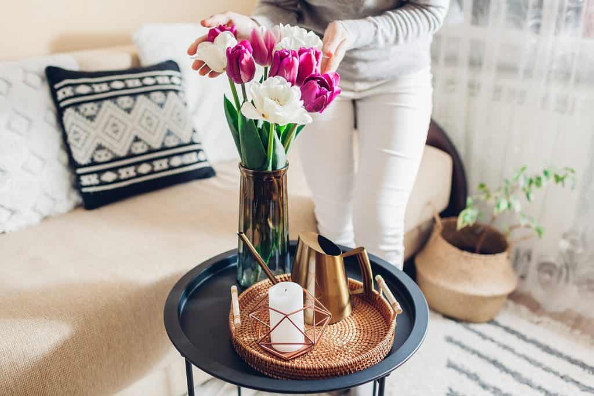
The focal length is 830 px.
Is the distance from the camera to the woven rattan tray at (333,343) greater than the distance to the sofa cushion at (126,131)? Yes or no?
No
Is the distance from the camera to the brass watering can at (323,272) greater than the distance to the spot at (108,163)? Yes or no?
No
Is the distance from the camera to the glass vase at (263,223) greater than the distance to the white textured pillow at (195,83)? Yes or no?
No
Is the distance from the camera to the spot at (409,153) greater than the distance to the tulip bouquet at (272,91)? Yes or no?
Yes
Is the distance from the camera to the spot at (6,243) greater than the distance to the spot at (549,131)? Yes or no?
No
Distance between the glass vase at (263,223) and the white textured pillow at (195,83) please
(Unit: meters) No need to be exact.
1.0
